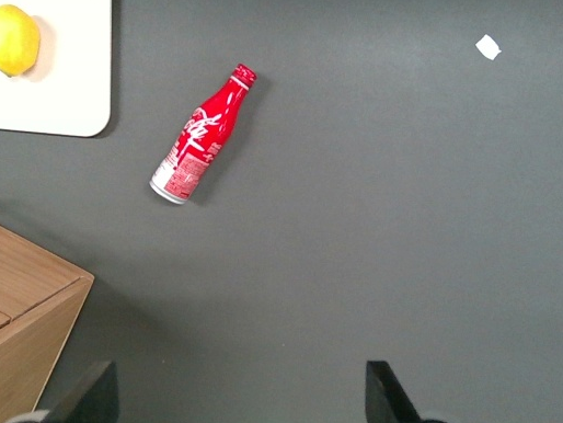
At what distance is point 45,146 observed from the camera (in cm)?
55.9

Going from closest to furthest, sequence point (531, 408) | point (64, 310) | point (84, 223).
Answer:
point (64, 310)
point (84, 223)
point (531, 408)

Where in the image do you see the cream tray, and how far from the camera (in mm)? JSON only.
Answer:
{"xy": [73, 92], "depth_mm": 546}

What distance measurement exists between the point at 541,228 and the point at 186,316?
0.496 meters

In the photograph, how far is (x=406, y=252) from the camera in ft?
1.886

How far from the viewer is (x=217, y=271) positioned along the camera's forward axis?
0.584 metres

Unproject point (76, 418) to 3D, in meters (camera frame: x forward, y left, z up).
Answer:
(0.106, 0.054, -0.054)

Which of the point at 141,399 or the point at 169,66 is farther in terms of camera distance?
the point at 141,399

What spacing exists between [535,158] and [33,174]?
2.185 ft

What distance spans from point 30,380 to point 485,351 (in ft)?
2.025

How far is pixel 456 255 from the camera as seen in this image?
0.575 meters

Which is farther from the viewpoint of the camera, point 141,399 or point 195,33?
point 141,399

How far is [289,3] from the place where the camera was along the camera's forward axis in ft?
1.724

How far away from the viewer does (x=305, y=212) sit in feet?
1.863

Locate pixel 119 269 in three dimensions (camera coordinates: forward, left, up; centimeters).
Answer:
(58.6, 22.9, -8.2)

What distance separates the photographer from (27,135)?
0.557 metres

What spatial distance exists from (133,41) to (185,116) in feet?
0.377

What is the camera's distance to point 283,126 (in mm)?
550
